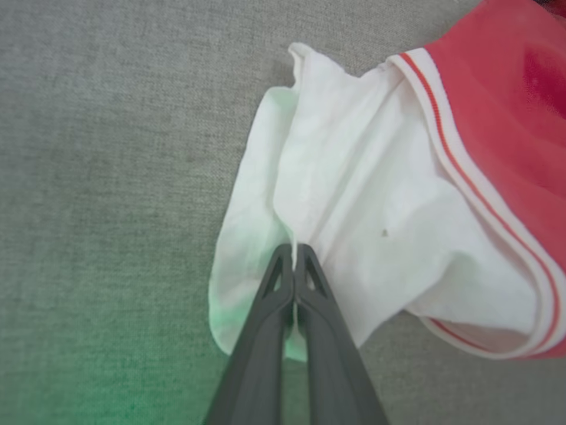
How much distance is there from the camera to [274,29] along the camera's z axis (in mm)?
114

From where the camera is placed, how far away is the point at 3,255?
82 mm

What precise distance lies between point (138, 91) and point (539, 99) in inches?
7.15

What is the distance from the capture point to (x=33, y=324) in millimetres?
82

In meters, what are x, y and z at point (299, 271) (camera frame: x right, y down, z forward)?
(0.005, 0.017, 0.084)

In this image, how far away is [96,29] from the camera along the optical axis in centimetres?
9.8

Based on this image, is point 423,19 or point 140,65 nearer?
point 140,65

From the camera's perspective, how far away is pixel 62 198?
0.09 metres

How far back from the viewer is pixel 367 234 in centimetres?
9.9

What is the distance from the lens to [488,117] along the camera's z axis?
11.1cm

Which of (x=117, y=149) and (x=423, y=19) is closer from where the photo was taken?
(x=117, y=149)

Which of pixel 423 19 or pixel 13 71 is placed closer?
pixel 13 71

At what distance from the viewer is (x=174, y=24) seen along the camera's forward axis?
0.10 meters

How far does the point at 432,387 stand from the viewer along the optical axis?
0.342ft

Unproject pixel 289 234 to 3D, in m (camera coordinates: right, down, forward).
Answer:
(0.002, 0.007, 0.095)

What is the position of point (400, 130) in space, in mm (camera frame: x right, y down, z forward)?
(45, -32, 108)

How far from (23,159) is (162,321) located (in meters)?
0.06

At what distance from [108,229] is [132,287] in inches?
0.73

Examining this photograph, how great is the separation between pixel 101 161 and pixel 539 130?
7.24 inches

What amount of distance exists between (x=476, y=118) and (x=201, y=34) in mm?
113

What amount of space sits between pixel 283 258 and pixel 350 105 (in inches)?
2.50
